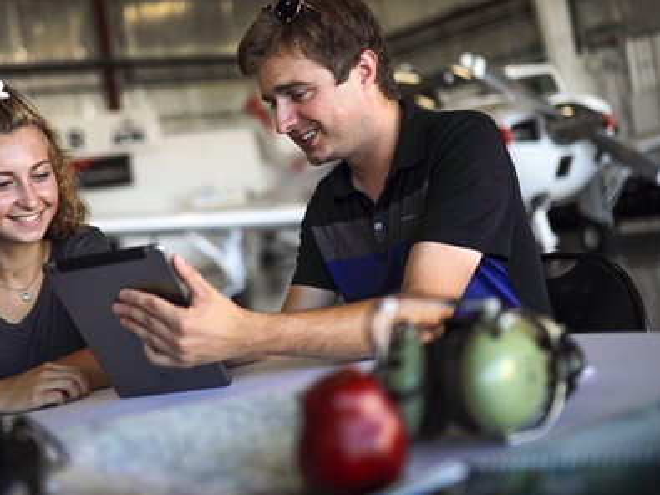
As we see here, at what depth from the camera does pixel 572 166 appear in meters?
9.19

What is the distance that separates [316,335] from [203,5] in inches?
683

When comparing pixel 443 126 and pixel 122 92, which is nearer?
pixel 443 126

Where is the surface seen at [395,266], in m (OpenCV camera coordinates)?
(0.12, 0.04, 1.74)

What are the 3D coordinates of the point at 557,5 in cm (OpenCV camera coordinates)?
(356, -379, 1490)

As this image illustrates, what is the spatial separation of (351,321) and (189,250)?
14.9 meters

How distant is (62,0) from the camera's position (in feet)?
51.6

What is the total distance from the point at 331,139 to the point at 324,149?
25 millimetres

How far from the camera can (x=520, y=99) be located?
8507mm

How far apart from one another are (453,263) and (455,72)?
7.71m

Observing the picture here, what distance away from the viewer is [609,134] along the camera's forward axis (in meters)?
9.08

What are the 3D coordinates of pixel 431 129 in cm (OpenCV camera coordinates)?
(19, -22, 174)

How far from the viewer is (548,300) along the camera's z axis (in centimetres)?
173

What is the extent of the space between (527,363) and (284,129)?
3.45ft

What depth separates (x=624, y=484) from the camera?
2.28 feet

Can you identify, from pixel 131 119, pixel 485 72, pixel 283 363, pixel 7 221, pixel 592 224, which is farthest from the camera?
pixel 131 119

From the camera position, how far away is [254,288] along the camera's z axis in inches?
450

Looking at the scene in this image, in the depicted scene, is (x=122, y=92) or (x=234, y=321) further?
(x=122, y=92)

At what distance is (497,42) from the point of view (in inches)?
664

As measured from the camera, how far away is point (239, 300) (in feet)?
26.6

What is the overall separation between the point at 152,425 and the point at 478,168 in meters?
0.79

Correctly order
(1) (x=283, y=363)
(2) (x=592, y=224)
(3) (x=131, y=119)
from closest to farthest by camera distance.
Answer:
(1) (x=283, y=363)
(2) (x=592, y=224)
(3) (x=131, y=119)

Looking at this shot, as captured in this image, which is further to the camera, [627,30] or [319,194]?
[627,30]
